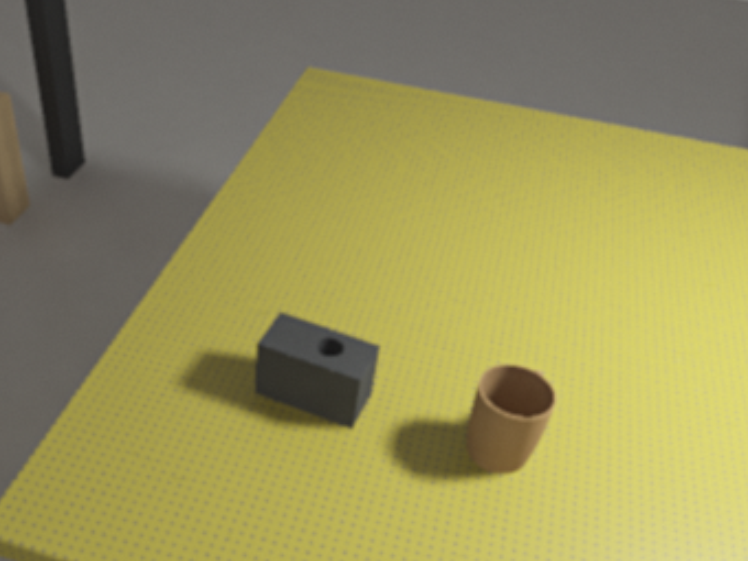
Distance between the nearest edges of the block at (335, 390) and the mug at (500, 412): 109 mm
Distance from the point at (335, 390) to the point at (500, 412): 170 mm
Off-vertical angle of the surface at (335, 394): 0°
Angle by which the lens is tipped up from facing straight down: 53°
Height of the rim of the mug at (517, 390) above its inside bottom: 86 mm
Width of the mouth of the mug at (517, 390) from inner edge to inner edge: 73 mm
